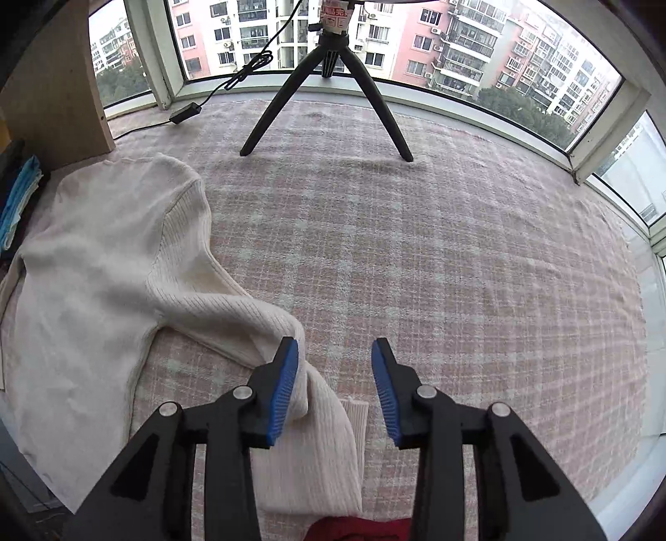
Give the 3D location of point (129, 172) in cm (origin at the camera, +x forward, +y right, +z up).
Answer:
(27.9, -31.6, 16.0)

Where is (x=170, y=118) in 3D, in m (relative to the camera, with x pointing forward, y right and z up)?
(0.303, -0.273, 0.263)

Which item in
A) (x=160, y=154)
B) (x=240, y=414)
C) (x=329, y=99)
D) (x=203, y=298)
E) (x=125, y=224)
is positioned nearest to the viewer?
(x=240, y=414)

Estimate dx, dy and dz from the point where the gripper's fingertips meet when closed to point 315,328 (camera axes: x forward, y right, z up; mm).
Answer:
(89, -17, -9)

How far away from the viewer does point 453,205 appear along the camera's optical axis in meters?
0.28

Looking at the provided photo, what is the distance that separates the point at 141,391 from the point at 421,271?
30.7 centimetres

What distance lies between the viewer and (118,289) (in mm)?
215

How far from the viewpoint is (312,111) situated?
33.3 centimetres

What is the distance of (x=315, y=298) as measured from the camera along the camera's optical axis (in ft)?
0.75

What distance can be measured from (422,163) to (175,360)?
0.37 meters

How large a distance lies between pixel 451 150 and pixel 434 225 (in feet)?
0.52

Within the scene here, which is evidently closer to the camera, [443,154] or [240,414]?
[240,414]

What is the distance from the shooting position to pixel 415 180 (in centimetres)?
29.0

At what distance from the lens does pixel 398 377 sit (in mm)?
89

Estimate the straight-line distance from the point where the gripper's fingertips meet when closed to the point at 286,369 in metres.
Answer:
0.04

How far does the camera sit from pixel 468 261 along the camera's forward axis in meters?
0.25

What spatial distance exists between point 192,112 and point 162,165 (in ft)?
0.34

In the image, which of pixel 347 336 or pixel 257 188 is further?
pixel 257 188

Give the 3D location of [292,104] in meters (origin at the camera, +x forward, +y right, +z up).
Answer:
(0.339, -0.065, 0.273)

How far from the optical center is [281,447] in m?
0.18

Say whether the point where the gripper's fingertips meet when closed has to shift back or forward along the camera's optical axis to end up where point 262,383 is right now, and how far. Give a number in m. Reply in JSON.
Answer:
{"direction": "back", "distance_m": 0.045}

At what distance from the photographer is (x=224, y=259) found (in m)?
0.24

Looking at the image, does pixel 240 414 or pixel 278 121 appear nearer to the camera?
pixel 240 414

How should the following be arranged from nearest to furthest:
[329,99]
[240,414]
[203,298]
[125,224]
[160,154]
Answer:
[240,414], [203,298], [125,224], [160,154], [329,99]

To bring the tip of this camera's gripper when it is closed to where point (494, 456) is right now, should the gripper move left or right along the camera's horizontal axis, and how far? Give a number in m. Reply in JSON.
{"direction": "right", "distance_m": 0.045}

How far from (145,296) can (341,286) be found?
0.21m

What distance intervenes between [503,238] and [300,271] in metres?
0.25
